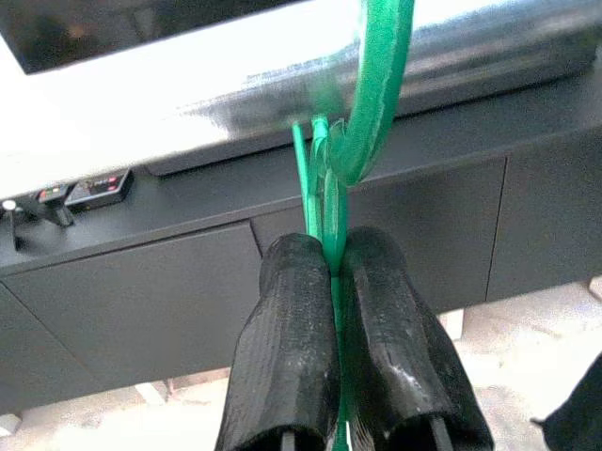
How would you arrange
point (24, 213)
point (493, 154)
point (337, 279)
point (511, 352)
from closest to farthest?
point (337, 279), point (493, 154), point (24, 213), point (511, 352)

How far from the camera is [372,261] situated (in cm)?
7.4

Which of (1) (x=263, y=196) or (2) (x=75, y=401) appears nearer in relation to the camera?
(1) (x=263, y=196)

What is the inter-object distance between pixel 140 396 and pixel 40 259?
1.893 feet

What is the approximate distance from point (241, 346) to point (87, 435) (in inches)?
43.13

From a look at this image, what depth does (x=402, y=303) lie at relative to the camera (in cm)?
6.3

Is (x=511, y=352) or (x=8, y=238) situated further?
(x=511, y=352)

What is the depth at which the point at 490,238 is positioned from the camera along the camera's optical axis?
1.973 ft

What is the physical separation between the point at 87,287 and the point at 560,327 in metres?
0.964

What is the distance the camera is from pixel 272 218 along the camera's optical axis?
522 mm

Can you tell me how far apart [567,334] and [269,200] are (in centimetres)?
76.9

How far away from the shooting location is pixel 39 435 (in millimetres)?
924

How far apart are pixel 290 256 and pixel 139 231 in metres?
0.493

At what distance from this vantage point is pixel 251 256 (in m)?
0.555

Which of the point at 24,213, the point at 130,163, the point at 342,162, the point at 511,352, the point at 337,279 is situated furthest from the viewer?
the point at 511,352

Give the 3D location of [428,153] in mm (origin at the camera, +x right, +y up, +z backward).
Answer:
(167, 95, -514)

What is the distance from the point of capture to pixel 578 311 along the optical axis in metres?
0.882

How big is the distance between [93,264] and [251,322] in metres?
0.565

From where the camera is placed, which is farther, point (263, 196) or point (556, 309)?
point (556, 309)

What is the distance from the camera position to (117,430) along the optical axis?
0.898 m

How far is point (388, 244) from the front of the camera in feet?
0.264

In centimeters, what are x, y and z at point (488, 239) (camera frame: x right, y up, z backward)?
(29.2, -2.5, -60.2)

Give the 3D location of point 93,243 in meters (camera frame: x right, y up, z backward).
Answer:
(-0.294, -0.028, -0.529)
